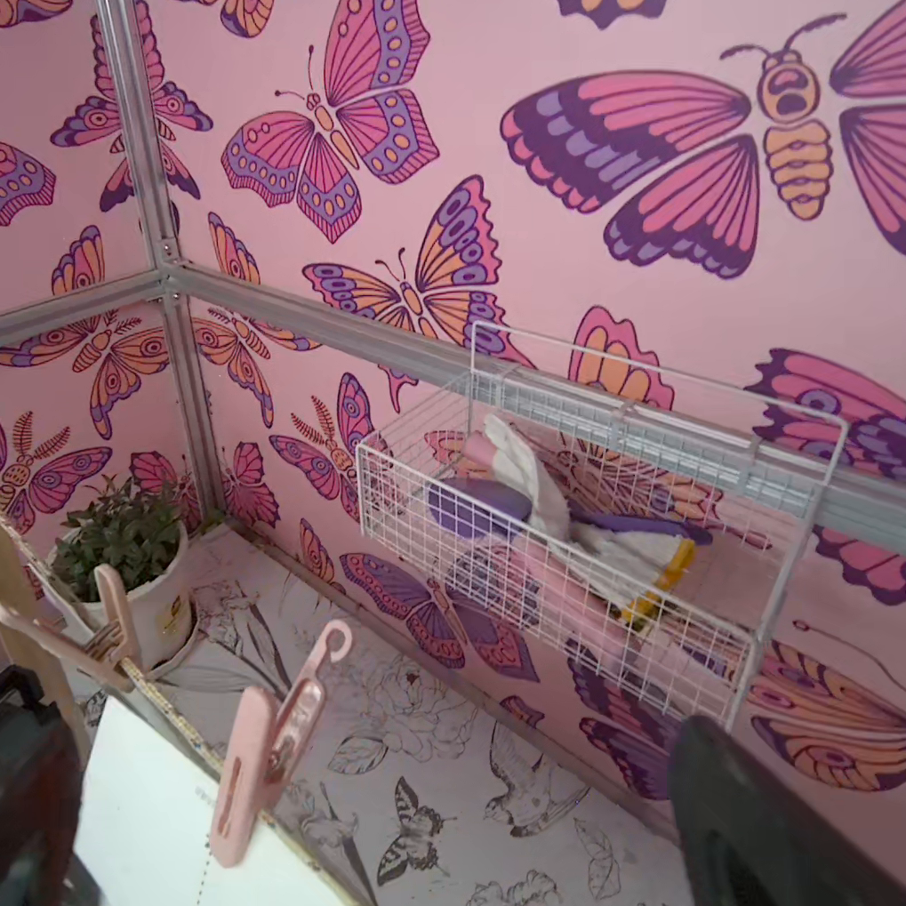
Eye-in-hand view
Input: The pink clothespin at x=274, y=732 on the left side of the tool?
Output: yes
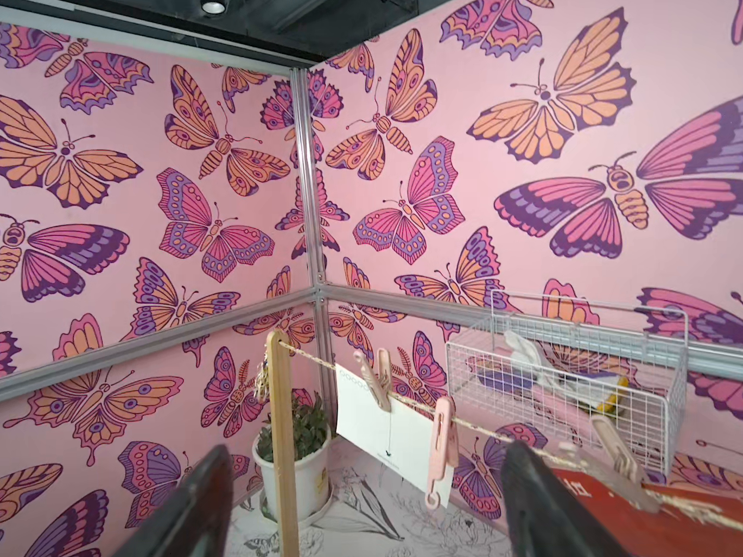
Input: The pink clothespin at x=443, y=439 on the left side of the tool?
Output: no
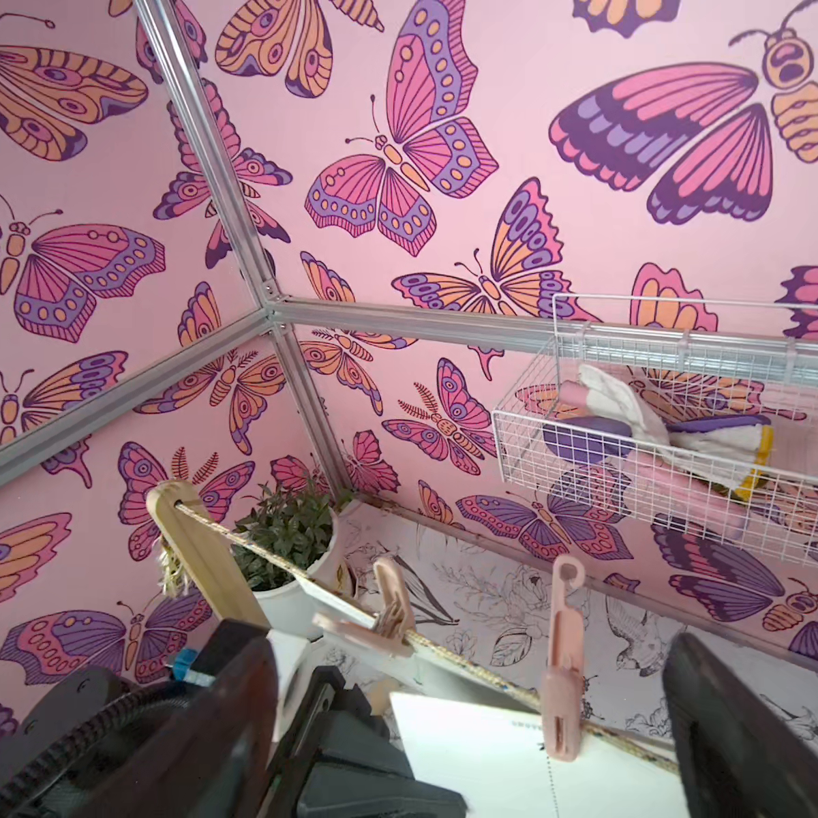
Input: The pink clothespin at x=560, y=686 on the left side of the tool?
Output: no
